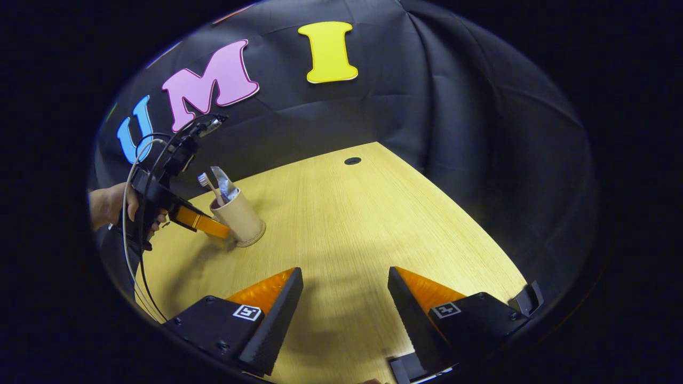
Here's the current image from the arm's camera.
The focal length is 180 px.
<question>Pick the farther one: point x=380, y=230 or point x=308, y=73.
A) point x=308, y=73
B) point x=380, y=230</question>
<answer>A)</answer>
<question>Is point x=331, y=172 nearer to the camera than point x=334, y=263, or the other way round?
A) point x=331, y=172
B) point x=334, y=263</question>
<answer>B)</answer>
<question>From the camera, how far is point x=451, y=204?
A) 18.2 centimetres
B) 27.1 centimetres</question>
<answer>B)</answer>
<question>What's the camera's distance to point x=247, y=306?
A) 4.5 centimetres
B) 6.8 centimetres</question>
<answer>B)</answer>
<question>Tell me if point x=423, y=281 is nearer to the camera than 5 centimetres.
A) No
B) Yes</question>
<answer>A)</answer>
